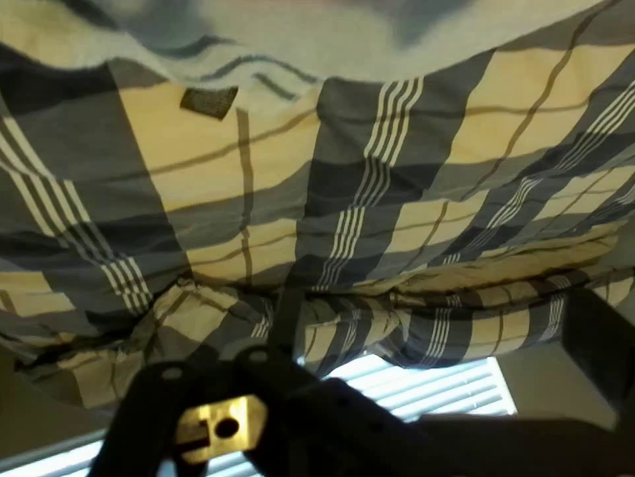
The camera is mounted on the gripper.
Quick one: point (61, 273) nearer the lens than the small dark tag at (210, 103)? no
